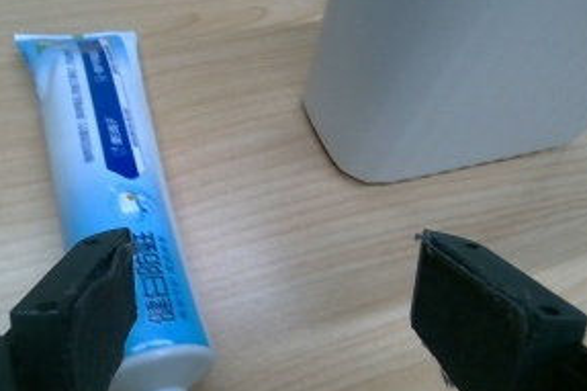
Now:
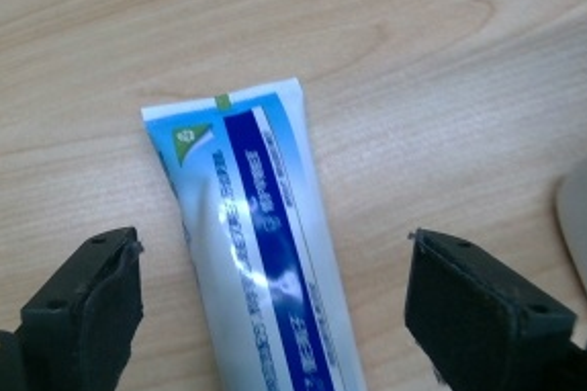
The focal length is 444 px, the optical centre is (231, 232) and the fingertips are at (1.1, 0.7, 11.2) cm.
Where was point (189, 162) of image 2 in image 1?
[45, 54]
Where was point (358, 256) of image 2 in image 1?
[172, 129]
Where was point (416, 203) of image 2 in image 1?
[214, 102]
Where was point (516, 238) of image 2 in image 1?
[281, 122]
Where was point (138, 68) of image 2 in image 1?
[17, 21]
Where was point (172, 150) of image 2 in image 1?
[33, 49]
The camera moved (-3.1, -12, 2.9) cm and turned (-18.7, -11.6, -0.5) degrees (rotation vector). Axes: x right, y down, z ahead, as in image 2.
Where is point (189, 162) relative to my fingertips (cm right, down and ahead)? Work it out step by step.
Same point in image 1: (45, 54)
Lens distortion: small
With the camera's turn undone = (45, 54) rotated by (18.7, 11.6, 0.5) degrees = (120, -128)
Disparity in y = -128 - 162 = -290 px
Pixels from centre = -128 - 232 = -360 px
Depth = (focal length * move down - pixels from centre * move ahead) / disparity = (444 * (-12) - (-360) * 2.9) / (-290) = (-5328 - (-1044)) / (-290) = -4284 / (-290) = 14.8 cm
Right of the camera = (x - centre x) * depth / focal length = (189 - 231) * 14.8 / 444 = -1.4 cm
Down from the camera = (y - centre y) * depth / focal length = (162 - 232) * 14.8 / 444 = -2.3 cm
Offset = (right, down, depth) - fingertips = (-1.4, -2.3, 14.8) - (1.1, 0.7, 11.2) = (-2.5, -3.0, 3.6) cm
Is that point where the fingertips would close? no
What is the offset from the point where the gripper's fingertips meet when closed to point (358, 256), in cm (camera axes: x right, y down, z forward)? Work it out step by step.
Same point in image 1: (172, 129)
Lens distortion: small
With the camera's turn undone = (172, 129) rotated by (18.7, 11.6, 0.5) degrees = (263, -42)
Disparity in y = -42 - 256 = -298 px
Pixels from centre = -42 - 232 = -274 px
Depth = (focal length * move down - pixels from centre * move ahead) / disparity = (444 * (-12) - (-274) * 2.9) / (-298) = (-5328 - (-794.6)) / (-298) = -4533.4 / (-298) = 15.2 cm
Right of the camera = (x - centre x) * depth / focal length = (358 - 231) * 15.2 / 444 = 4.3 cm
Down from the camera = (y - centre y) * depth / focal length = (256 - 232) * 15.2 / 444 = 0.8 cm
Offset = (right, down, depth) - fingertips = (4.3, 0.8, 15.2) - (1.1, 0.7, 11.2) = (3.2, 0.1, 4.0) cm
Is that point where the fingertips would close? no
